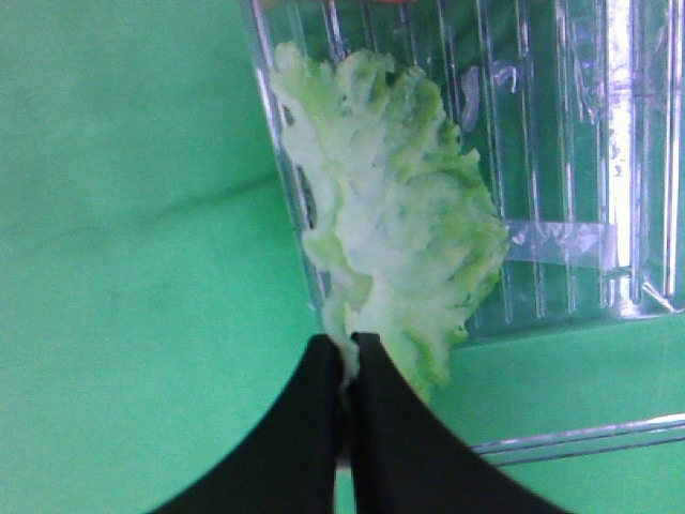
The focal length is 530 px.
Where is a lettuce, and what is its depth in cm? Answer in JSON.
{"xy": [408, 236], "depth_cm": 16.8}
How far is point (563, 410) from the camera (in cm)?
20.9
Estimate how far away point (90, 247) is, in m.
0.185
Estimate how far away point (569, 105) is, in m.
0.166
